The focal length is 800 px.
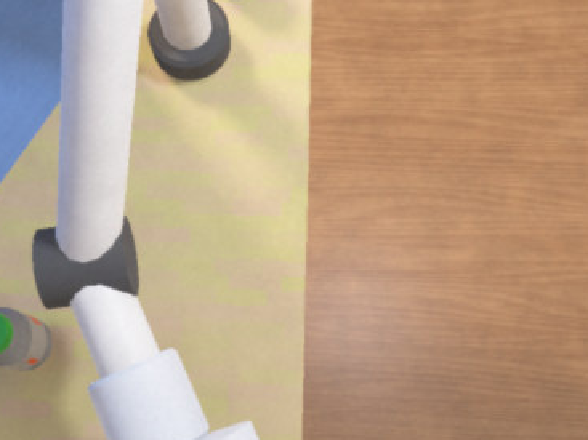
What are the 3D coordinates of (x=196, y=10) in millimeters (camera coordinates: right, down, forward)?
(-74, -158, 594)

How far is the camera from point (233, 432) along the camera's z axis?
1.479 feet

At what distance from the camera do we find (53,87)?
2.124 ft

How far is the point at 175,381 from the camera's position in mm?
475

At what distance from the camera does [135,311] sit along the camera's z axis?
1.596 feet

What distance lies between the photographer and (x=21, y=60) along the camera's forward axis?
0.577 meters

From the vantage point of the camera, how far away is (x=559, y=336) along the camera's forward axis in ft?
4.553

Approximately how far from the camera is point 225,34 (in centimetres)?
65.2

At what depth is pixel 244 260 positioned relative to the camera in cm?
64.3

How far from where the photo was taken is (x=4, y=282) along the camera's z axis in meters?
0.634
